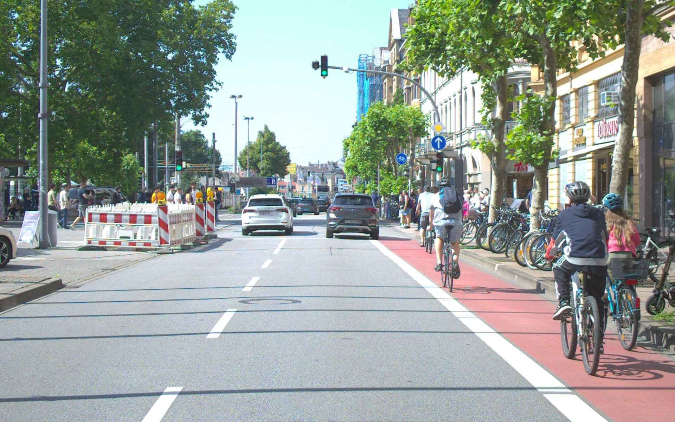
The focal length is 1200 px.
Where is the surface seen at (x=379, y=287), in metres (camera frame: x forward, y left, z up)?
(18.72, -0.68, -1.25)

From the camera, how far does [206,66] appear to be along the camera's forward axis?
6084 centimetres

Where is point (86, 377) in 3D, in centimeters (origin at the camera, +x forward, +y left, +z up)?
(995, 205, -140)

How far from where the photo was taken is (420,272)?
75.5 feet

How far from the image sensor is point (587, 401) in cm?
895

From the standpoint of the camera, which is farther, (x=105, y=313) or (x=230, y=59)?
(x=230, y=59)

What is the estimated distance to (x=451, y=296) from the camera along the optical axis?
697 inches

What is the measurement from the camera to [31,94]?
2527 inches

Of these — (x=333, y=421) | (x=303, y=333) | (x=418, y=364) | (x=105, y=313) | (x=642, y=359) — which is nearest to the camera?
(x=333, y=421)

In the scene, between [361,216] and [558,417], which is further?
[361,216]

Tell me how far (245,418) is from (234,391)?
3.27 ft

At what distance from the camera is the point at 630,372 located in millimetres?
10507

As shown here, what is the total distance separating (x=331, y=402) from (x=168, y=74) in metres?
53.3

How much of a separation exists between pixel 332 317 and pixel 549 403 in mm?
5499

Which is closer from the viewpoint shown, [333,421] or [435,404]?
[333,421]

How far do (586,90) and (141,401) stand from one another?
3563 centimetres

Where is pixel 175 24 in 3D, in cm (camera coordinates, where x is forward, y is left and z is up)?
(6057, 802, 911)

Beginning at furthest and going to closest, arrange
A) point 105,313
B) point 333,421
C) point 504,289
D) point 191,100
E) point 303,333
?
point 191,100 → point 504,289 → point 105,313 → point 303,333 → point 333,421

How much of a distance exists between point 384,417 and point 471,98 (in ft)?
225

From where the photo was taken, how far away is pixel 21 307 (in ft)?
51.5

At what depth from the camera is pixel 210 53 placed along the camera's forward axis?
6466cm

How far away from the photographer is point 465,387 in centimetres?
943

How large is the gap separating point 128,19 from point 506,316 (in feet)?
160
